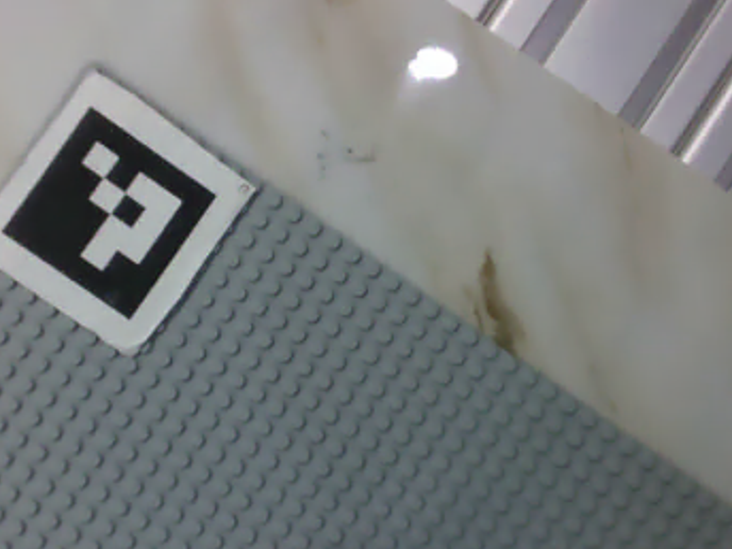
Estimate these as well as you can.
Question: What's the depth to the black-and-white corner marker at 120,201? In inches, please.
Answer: 12.4 in from the camera.

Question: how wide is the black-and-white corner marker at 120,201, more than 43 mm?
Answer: yes

